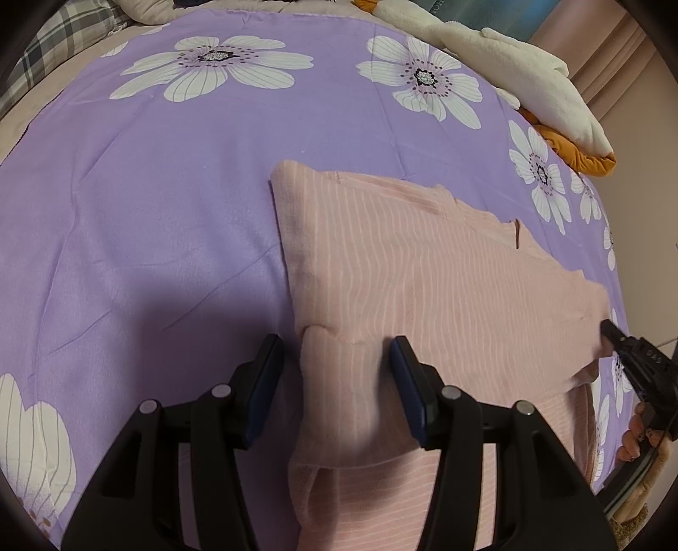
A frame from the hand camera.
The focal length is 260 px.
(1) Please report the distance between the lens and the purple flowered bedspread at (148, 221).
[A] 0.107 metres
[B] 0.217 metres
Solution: A
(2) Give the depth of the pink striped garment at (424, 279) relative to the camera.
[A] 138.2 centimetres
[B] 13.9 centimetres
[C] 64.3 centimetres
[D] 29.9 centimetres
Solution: B
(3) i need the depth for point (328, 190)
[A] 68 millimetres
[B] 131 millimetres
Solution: B
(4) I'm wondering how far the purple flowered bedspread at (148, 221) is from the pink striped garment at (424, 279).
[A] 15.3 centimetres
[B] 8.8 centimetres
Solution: A
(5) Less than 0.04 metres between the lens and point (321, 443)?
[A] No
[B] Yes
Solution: A
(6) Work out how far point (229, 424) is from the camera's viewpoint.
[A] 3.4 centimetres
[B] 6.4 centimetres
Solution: B
